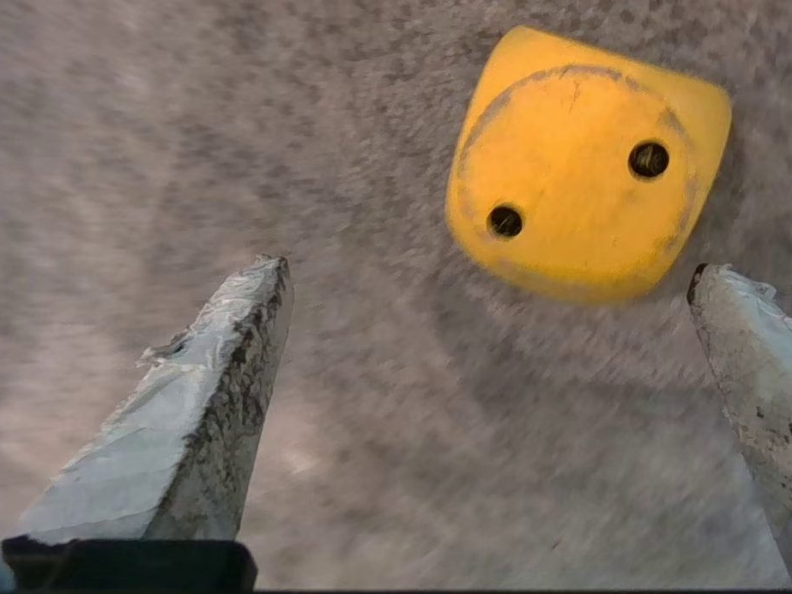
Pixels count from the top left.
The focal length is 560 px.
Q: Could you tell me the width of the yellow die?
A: 51 mm
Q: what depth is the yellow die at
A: 107 mm
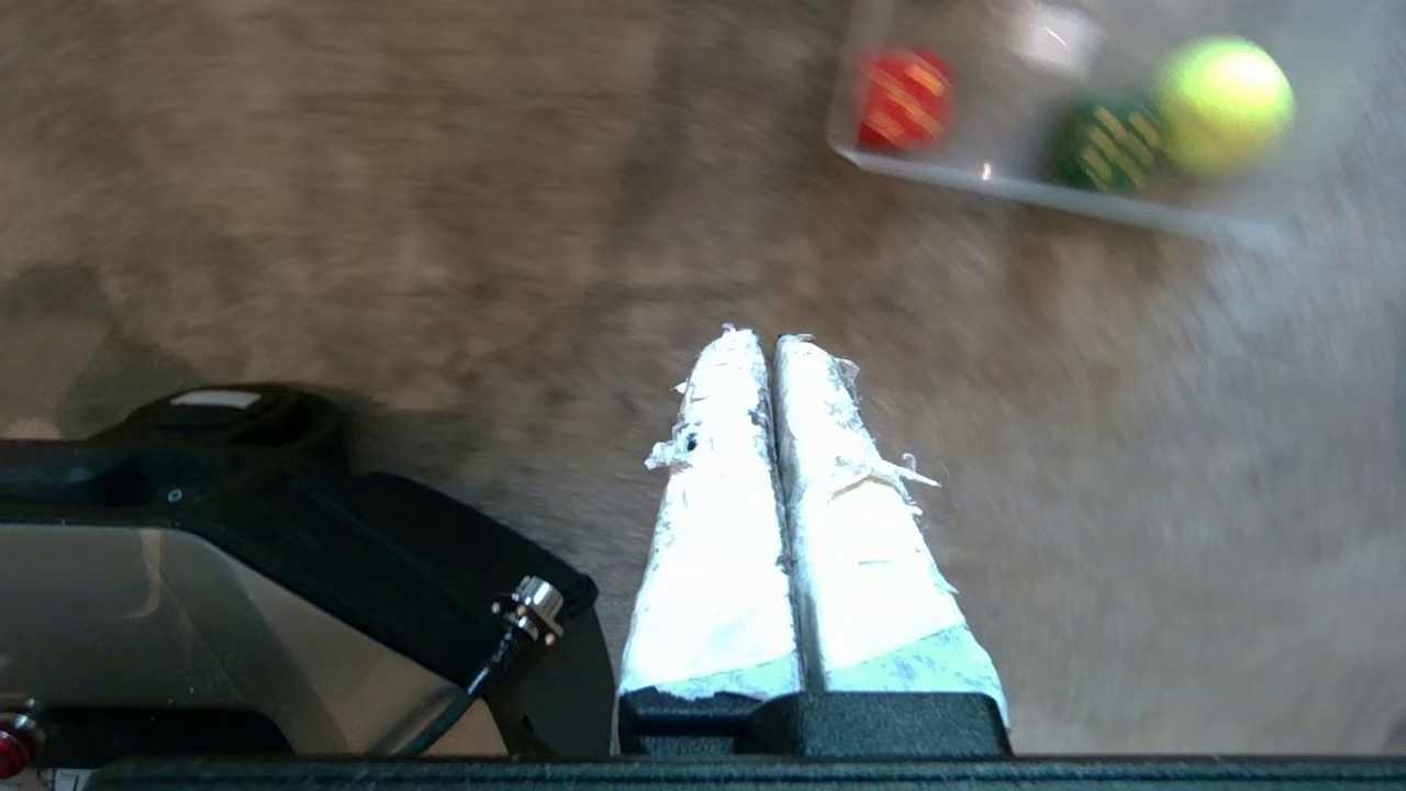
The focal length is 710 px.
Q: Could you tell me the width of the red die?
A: 51 mm
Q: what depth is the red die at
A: 393 mm
